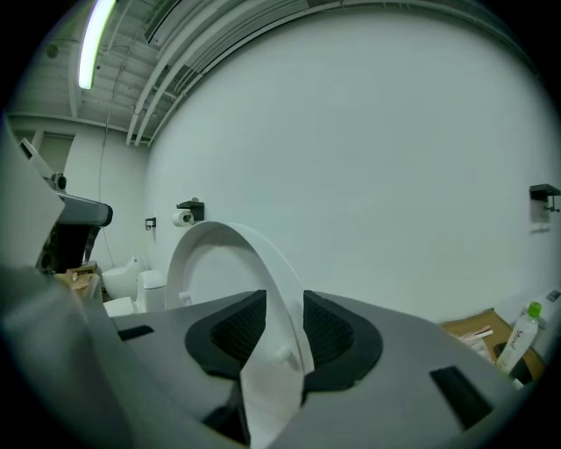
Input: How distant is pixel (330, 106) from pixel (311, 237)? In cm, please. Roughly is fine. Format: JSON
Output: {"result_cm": 45}
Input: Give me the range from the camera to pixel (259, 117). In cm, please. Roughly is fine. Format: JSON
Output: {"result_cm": 48}
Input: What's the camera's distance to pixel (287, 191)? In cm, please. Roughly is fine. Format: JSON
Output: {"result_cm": 43}
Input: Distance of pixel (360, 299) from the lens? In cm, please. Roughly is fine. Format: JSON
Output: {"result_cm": 32}
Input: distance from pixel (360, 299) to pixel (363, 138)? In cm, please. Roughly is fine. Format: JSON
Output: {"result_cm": 48}
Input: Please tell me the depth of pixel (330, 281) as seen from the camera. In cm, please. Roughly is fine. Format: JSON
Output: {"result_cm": 37}
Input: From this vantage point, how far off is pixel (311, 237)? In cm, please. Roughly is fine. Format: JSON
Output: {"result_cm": 39}
